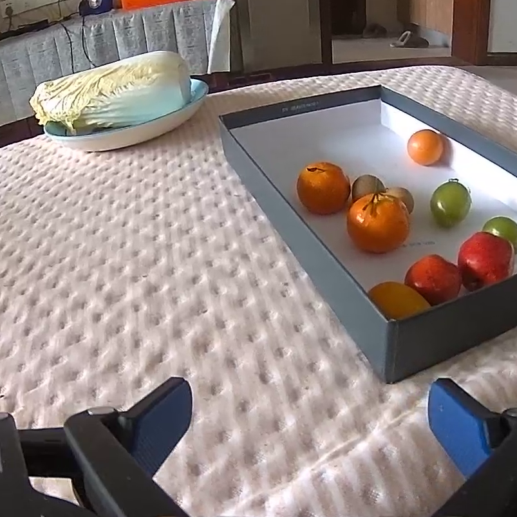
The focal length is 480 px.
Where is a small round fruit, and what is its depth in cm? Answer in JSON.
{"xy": [324, 188], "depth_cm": 32.6}
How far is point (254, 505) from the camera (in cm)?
17.4
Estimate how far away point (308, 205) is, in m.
0.34
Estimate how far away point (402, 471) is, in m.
0.17
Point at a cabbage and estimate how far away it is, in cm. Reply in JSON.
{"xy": [138, 89], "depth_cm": 47.8}
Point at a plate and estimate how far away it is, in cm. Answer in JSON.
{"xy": [106, 139], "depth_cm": 45.4}
